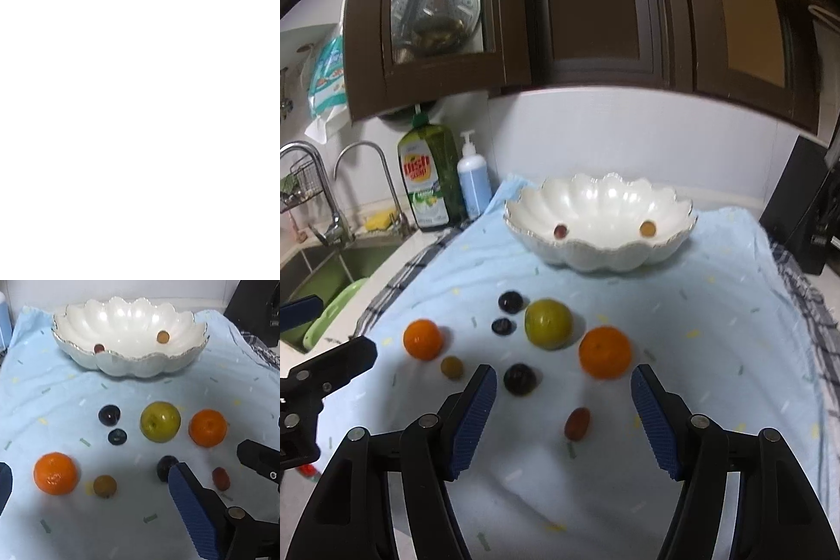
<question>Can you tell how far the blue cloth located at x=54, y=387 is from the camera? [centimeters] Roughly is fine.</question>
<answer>34</answer>
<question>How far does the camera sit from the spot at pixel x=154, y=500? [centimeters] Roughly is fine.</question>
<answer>23</answer>
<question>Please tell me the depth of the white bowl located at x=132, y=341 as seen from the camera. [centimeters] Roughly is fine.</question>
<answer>47</answer>
